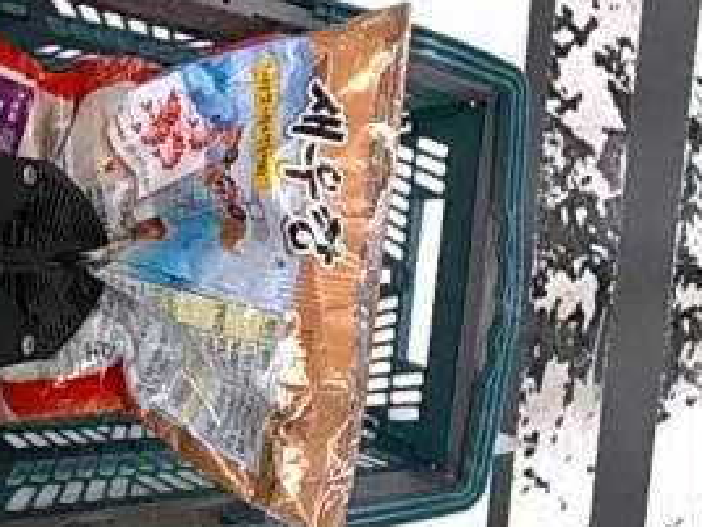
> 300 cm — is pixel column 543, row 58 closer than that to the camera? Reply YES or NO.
YES
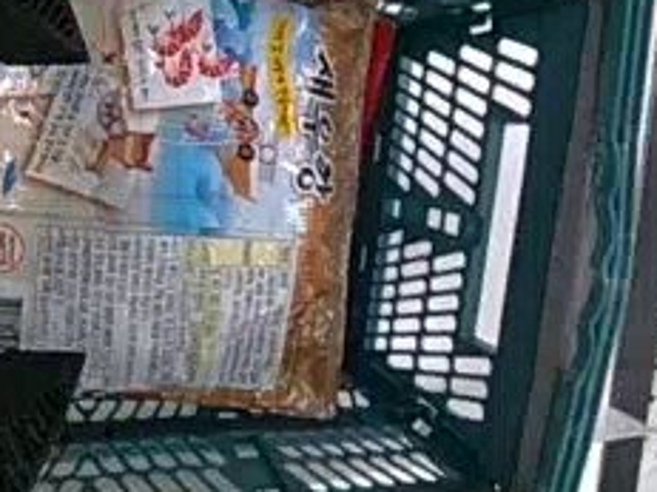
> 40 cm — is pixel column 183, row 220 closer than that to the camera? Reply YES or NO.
YES
